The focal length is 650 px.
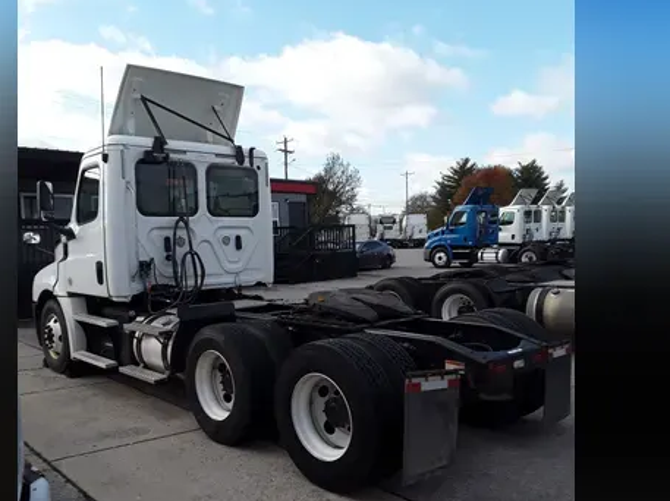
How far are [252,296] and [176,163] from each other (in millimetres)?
1837

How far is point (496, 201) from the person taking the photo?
224 feet

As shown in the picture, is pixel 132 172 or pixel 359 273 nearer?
pixel 132 172

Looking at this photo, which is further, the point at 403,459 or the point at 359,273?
the point at 359,273

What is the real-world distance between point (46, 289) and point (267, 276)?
2847mm

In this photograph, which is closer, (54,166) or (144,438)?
(144,438)

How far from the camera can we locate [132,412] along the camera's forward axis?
626cm

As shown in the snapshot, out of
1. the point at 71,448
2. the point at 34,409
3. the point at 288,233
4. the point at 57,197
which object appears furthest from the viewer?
the point at 288,233

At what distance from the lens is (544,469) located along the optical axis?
15.8ft

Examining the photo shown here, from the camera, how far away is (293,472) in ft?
15.4

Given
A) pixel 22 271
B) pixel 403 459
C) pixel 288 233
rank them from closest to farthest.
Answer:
pixel 403 459 < pixel 22 271 < pixel 288 233

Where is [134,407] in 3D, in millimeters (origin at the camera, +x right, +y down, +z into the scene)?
(-2043, 1603, 6427)

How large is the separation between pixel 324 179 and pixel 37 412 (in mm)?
53407

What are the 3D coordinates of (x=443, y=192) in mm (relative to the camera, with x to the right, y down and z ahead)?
(12978, -6915, 79387)

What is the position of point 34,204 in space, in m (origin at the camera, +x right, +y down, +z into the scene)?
(-3.59, -0.55, 7.57)

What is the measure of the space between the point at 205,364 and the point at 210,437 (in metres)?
0.62

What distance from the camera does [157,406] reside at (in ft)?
21.3

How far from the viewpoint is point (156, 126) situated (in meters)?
6.89

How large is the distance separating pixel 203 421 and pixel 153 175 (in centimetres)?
271

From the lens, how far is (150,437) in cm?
548

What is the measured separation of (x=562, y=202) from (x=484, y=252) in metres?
6.32

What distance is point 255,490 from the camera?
4357mm

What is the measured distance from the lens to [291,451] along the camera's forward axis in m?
4.61
